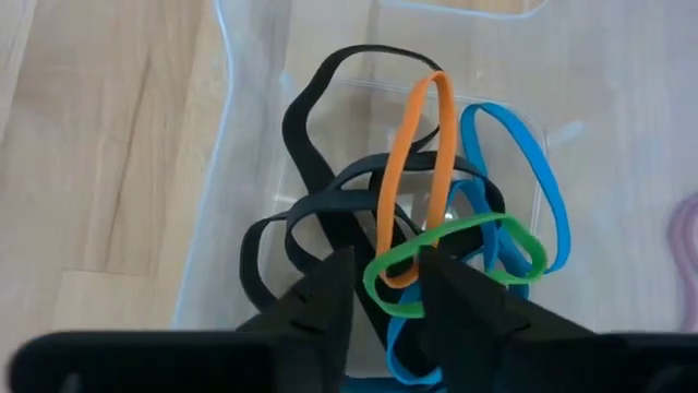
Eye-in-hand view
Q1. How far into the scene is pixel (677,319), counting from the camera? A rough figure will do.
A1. about 150 mm

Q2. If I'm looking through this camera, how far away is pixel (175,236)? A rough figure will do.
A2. about 167 mm

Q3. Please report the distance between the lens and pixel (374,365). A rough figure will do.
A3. about 151 mm

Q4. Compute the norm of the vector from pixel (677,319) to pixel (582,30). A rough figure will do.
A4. about 138 mm

